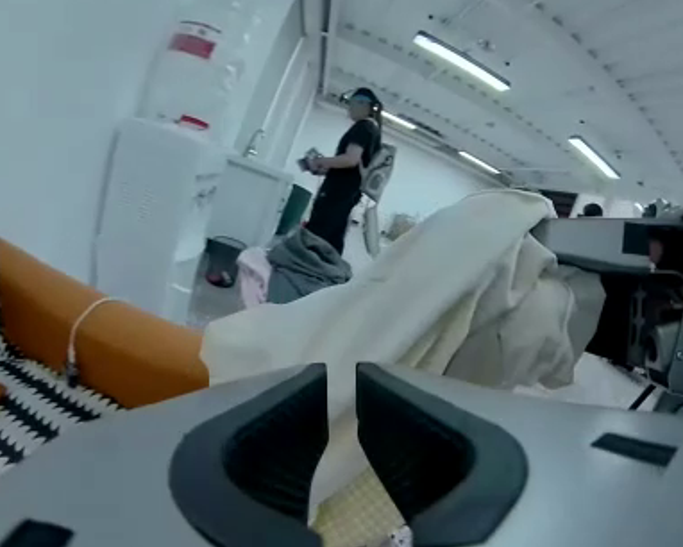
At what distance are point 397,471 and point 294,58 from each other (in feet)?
12.283

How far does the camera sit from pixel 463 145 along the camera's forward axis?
4563 millimetres

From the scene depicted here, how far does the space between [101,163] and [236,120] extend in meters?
1.171

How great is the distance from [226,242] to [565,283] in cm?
177.0

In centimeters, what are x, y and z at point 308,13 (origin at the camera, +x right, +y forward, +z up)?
(-35.9, 205.7, 273.5)

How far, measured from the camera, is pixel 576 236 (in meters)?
0.124

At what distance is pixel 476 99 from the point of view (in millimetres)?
3028

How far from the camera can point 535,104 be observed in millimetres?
2606

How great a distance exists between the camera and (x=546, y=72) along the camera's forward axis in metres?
1.919

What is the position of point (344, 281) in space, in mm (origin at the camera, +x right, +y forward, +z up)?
(8, 883, -27)

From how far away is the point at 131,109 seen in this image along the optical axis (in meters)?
0.608

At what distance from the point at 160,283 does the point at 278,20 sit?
1819mm

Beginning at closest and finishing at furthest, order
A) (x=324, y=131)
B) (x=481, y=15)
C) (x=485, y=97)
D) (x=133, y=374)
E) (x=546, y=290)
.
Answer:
(x=546, y=290), (x=133, y=374), (x=481, y=15), (x=485, y=97), (x=324, y=131)

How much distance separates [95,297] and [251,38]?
0.851 m

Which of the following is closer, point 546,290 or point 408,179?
point 546,290

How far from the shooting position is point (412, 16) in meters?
2.024

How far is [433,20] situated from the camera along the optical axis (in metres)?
1.956

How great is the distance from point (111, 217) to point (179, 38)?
57.6 cm

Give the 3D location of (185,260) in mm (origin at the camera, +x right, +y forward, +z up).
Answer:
(-528, 838, 35)

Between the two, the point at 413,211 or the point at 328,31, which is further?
the point at 413,211

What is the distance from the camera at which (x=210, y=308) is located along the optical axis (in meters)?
1.358

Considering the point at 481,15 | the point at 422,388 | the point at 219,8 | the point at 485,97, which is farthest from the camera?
the point at 485,97

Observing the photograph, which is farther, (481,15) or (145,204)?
(481,15)
